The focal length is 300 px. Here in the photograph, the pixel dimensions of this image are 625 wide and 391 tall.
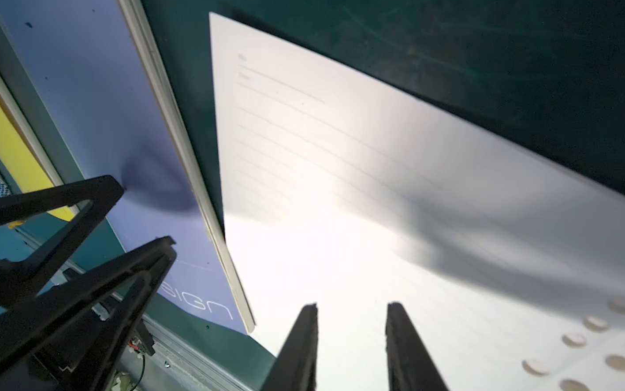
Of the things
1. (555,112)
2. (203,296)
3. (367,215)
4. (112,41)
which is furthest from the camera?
(203,296)

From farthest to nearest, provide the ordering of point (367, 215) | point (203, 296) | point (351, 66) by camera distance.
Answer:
point (203, 296) → point (367, 215) → point (351, 66)

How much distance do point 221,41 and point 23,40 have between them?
167 mm

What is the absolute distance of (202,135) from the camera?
14.4 cm

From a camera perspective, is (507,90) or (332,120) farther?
(332,120)

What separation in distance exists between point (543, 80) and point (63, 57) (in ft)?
0.732

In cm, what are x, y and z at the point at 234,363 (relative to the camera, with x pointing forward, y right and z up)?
(29.8, -6.9, -14.1)

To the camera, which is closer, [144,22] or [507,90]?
[507,90]

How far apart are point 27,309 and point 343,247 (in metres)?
0.127

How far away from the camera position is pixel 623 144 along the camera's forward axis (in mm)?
58

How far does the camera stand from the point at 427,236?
0.327 feet

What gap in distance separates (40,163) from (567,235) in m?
0.387

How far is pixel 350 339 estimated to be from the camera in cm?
15.9

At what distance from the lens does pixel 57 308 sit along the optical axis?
136 millimetres

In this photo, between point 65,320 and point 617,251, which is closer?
point 617,251

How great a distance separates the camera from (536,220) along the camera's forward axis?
77mm

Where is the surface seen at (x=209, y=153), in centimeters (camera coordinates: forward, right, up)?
(14.8, -4.9, 2.0)

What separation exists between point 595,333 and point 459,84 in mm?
81

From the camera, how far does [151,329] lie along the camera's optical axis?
422 mm

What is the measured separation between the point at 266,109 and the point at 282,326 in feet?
0.441

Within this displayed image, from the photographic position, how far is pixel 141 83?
14.2cm

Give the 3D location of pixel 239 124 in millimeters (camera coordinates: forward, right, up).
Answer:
(124, -29, 28)

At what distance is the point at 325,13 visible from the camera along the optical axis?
0.268 feet
